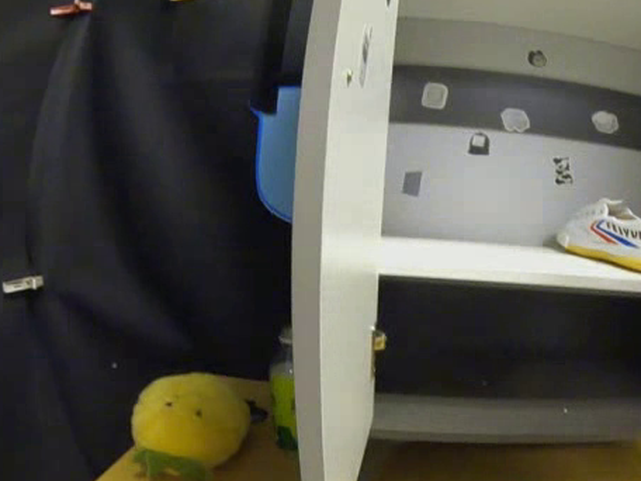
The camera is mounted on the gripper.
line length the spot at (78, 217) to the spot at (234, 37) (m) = 0.51
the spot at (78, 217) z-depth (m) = 0.86
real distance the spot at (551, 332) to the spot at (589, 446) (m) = 0.23
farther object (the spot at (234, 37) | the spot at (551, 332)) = spot at (234, 37)
